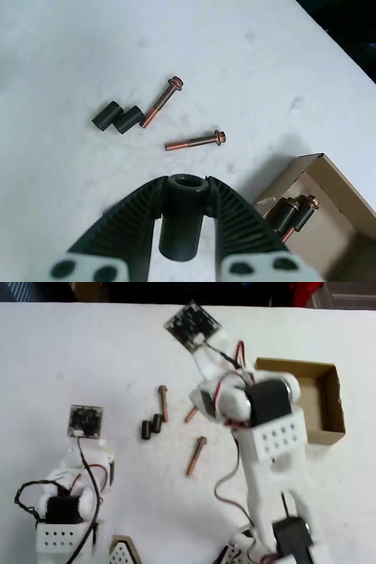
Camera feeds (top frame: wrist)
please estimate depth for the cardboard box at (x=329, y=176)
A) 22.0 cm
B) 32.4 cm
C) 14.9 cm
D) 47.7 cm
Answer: B) 32.4 cm
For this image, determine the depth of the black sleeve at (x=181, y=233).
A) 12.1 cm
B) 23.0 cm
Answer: A) 12.1 cm
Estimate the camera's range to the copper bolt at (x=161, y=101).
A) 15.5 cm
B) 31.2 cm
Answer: B) 31.2 cm
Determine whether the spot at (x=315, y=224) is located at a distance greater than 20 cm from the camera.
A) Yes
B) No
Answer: A) Yes
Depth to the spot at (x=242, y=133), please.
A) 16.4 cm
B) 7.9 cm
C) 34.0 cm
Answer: C) 34.0 cm
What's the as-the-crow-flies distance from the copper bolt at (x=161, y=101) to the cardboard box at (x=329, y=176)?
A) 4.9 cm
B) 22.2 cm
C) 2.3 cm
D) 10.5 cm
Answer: B) 22.2 cm
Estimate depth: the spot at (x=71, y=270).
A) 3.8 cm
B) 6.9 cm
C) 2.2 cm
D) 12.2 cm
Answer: B) 6.9 cm
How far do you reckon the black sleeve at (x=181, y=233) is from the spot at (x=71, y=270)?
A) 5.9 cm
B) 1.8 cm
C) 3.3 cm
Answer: A) 5.9 cm
